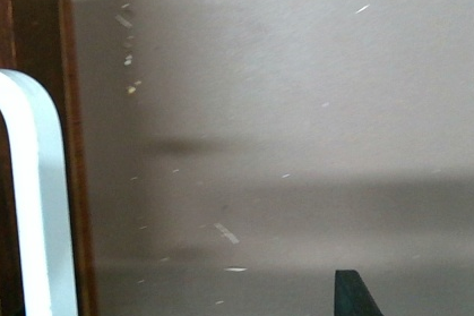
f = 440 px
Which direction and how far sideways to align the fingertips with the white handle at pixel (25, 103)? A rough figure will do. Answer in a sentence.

The horizontal offset in the image from the tool tip to the white handle at pixel (25, 103) is 4 cm to the left.

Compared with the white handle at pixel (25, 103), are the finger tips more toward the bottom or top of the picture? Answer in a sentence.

The finger tips are closer to the bottom edge than the white handle at pixel (25, 103).

